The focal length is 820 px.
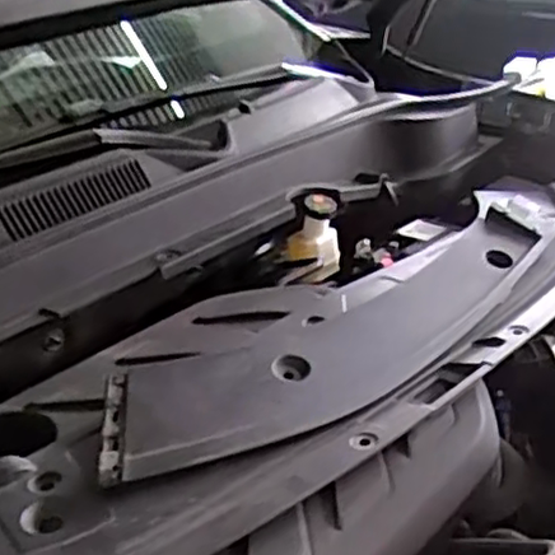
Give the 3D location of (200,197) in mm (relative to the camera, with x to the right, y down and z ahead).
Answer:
(-107, -112, 1232)

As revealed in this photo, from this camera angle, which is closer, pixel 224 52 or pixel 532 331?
pixel 532 331

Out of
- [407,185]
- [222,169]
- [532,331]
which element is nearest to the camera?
[532,331]

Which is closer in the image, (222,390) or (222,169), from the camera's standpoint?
(222,390)

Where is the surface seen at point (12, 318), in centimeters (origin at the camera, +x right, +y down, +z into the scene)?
(-31.3, 5.2, 103.1)

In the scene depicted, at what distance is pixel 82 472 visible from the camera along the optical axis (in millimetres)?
784

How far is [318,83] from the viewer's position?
1.52m

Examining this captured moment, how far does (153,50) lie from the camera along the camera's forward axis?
1830 mm

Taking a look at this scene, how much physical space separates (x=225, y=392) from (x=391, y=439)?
179 millimetres

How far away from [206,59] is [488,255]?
0.98m

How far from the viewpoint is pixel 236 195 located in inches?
50.05

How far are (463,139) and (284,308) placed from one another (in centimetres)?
62.1

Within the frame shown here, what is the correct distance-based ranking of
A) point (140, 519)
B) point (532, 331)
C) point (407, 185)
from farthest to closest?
point (407, 185), point (532, 331), point (140, 519)

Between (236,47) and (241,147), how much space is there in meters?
0.54

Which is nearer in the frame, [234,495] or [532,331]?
[234,495]

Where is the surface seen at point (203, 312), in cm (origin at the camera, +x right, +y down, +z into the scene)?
(-9.4, 4.7, 108.9)

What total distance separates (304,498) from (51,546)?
0.22 meters

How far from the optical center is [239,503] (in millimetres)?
720

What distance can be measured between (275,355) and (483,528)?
1.016 feet

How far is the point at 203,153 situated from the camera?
4.200ft

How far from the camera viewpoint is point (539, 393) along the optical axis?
102.1cm

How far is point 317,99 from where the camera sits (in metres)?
1.47

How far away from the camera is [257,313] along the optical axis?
3.475 feet
